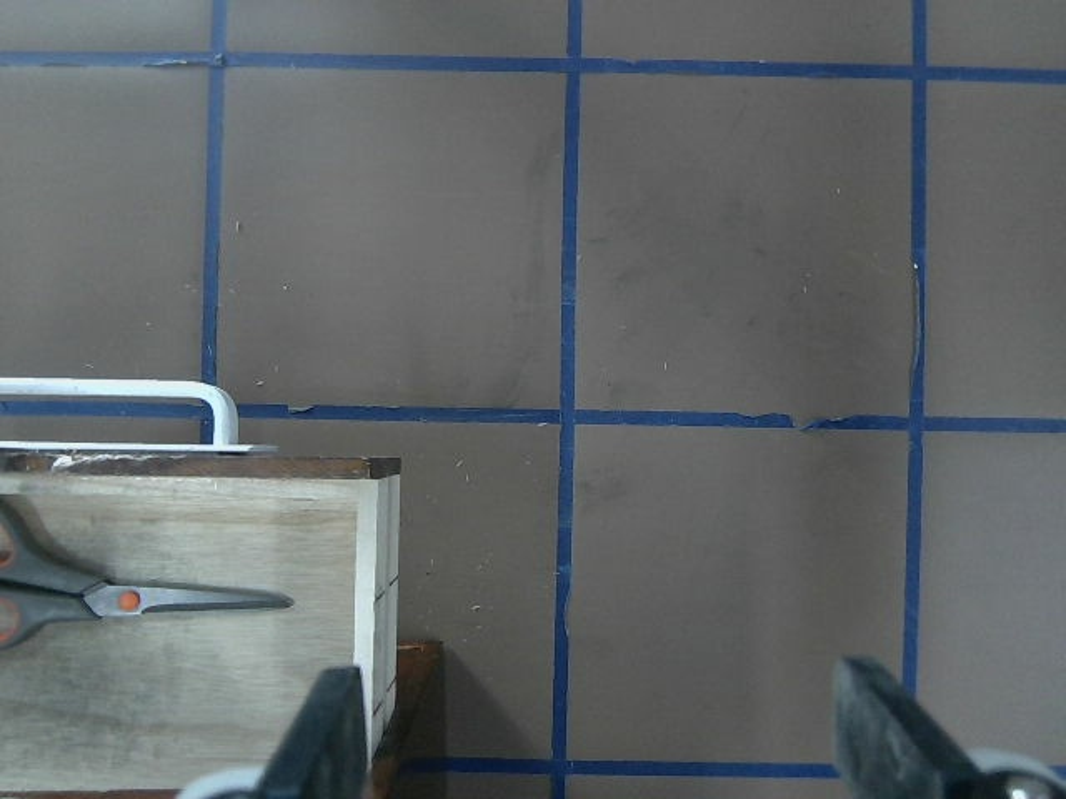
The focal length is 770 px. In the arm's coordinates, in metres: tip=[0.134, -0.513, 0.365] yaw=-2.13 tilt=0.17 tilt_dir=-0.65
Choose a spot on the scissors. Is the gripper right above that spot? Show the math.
Scissors: pixel (45, 590)
Spot straight below the gripper: (552, 521)
Offset right in the image ≈ -0.262 m
Offset up in the image ≈ -0.017 m
Image right, in the arm's axes = (cos(yaw), sin(yaw)) = (cos(-2.13), sin(-2.13)) = (-0.531, -0.848)
Image up, in the arm's axes = (-sin(yaw), cos(yaw)) = (0.848, -0.531)
Move = offset right * image right + offset up * image up = -0.262 * (-0.531, -0.848) + (-0.017) * (0.848, -0.531) = (0.125, 0.231) m
Goal = tip + move = (0.134, -0.513) + (0.125, 0.231) = (0.259, -0.282) m
Length of the move = sqrt(0.125^2 + 0.231^2) = 0.263 m
Lined up (within 0.02 m)? 0.263 >= 0.02, so no
